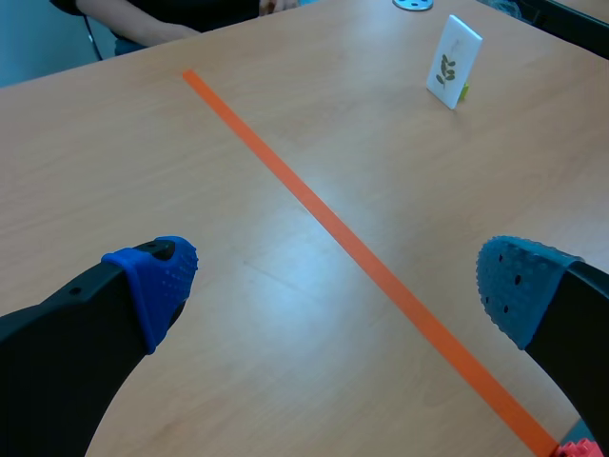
Measure longest side of the card.
=> 9.4 cm
Find the distance between the card and the camera.
=> 47.6 cm
